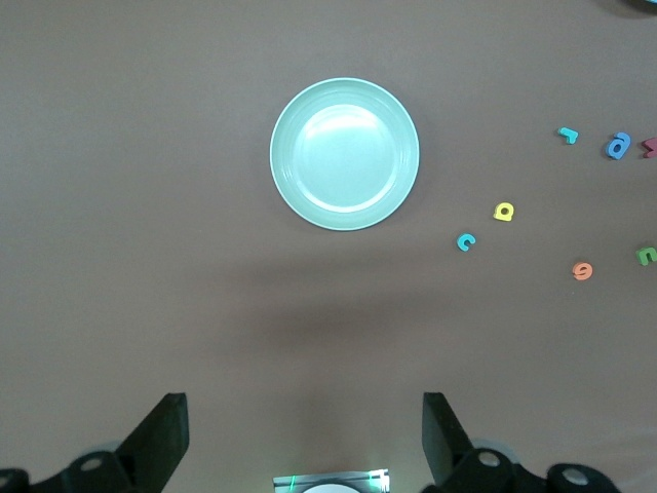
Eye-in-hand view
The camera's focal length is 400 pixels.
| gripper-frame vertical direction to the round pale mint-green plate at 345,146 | Up. |
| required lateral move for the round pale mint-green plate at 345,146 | Right. |
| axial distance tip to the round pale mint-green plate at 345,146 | 15.4in. |
